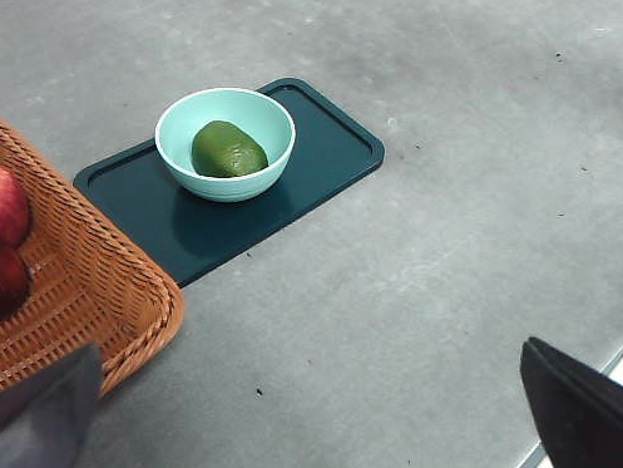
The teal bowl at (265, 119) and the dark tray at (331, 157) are eight centimetres apart.
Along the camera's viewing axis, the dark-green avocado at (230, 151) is forty-nine centimetres out.
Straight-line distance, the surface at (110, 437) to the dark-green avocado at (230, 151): twenty-four centimetres.
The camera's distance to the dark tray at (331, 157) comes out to fifty-five centimetres.
